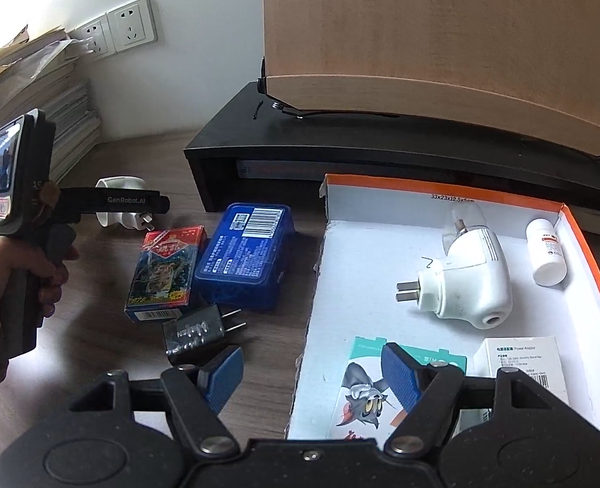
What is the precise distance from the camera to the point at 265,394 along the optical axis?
19.2 centimetres

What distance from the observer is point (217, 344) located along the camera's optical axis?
202 millimetres

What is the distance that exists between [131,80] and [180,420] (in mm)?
568

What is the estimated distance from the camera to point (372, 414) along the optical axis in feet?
0.48

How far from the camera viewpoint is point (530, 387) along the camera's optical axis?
65mm

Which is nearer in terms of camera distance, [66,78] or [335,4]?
[335,4]

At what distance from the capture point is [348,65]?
26.8 cm

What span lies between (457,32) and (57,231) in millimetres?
382

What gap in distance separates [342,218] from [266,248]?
8.9cm

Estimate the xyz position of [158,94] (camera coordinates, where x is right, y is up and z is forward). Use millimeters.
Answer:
(-235, 252, 466)

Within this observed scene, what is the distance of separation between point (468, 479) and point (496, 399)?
32mm

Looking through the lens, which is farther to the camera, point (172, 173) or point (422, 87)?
point (172, 173)

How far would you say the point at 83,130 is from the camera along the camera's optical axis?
0.48 metres

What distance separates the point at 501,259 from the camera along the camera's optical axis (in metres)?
0.18

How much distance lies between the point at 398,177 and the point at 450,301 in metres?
0.12

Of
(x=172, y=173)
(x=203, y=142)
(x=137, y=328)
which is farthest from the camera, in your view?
(x=172, y=173)

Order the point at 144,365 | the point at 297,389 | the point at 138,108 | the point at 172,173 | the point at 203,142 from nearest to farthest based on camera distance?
the point at 297,389 → the point at 144,365 → the point at 203,142 → the point at 172,173 → the point at 138,108

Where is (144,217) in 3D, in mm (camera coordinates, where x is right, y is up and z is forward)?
(-156, 29, 301)

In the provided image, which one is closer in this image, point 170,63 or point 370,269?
point 370,269

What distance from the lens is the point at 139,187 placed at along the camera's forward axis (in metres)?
0.32

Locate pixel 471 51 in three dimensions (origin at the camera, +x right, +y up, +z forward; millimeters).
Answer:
(155, 183, 232)

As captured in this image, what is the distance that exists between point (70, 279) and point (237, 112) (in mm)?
251

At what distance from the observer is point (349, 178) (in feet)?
0.87
